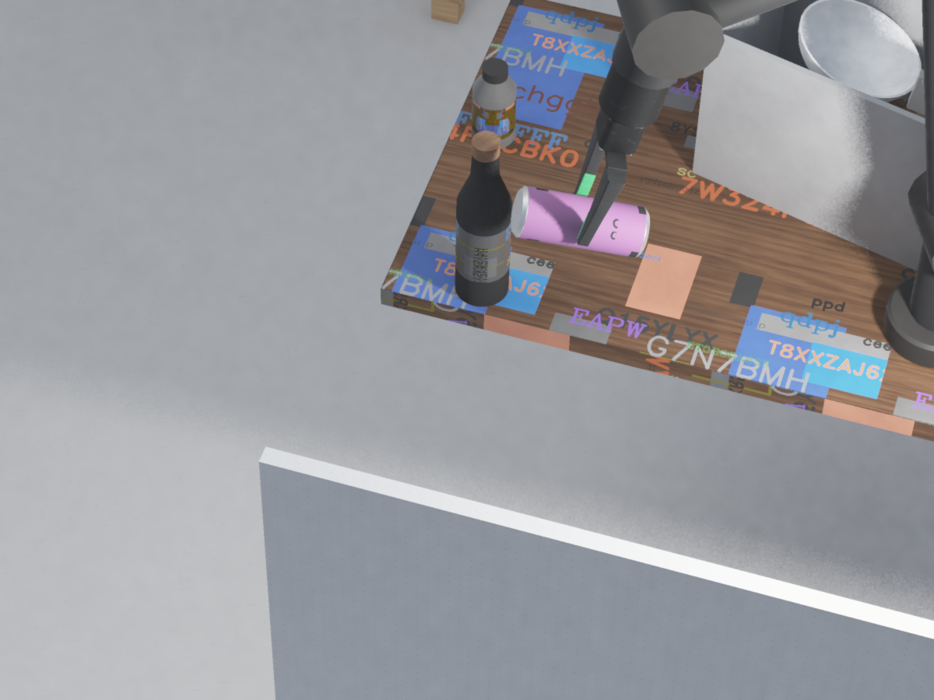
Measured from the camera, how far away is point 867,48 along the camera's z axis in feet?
10.195

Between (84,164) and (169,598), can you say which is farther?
(84,164)

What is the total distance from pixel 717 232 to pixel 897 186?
221mm

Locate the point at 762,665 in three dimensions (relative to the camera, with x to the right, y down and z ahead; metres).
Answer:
(0.296, 0.316, 2.753)

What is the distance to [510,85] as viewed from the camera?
10.307 ft

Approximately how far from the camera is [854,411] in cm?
296.5

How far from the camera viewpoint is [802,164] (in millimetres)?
3068

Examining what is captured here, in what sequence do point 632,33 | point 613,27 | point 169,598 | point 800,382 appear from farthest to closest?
point 169,598 > point 613,27 > point 800,382 > point 632,33

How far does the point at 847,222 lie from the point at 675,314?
23.1 centimetres

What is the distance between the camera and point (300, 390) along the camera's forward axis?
4.074 m

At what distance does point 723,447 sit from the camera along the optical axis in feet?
13.177

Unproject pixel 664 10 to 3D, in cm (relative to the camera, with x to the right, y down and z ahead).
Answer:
(18.2, -31.4, 253.6)

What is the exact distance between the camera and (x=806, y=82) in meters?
2.978

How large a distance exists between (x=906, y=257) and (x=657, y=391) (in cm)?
103.9

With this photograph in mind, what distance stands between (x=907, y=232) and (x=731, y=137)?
22.6 centimetres

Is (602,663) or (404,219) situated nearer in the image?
(602,663)

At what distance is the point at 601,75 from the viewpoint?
10.753 ft
